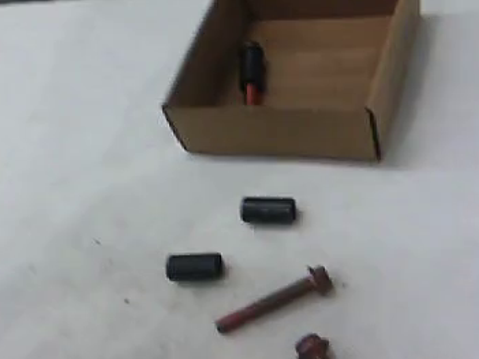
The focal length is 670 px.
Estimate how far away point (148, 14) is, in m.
0.61
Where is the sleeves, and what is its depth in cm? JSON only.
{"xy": [268, 209], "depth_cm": 42.5}
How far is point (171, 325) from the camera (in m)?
0.42
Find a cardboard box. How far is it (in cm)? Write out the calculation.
Location: (276, 133)
Opposite edges: (187, 50), (411, 61)
Size in the image = √((411 - 187)² + (61 - 50)²) = 224 px
Real size ≈ 16.3 cm
Depth = focal length · real size / size in the image = 670 · 16.3 / 224 = 48.8 cm
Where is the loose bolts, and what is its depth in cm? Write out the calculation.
Location: (276, 299)
Opposite edges: (216, 321), (329, 276)
Size in the image = √((329 - 216)² + (321 - 276)²) = 122 px
Real size ≈ 7.3 cm
Depth = focal length · real size / size in the image = 670 · 7.3 / 122 = 40.1 cm
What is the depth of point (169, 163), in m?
0.50
